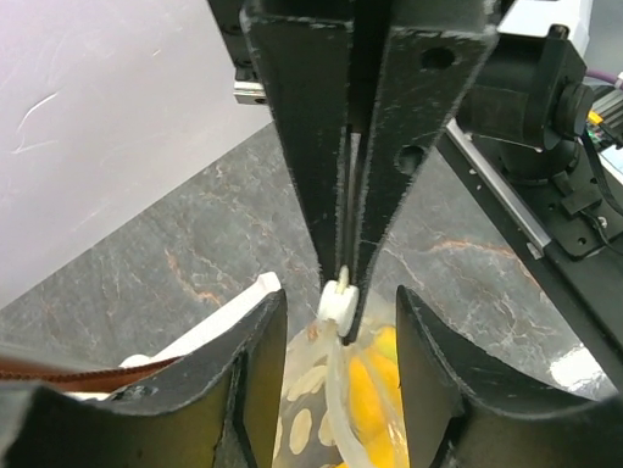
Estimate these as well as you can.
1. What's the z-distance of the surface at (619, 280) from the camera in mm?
350mm.
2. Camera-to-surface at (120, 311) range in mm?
594mm.
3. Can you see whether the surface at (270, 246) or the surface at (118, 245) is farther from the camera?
The surface at (118, 245).
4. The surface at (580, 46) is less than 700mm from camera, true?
Yes.
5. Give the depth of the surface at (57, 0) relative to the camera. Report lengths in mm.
481mm.
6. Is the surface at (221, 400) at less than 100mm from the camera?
Yes.
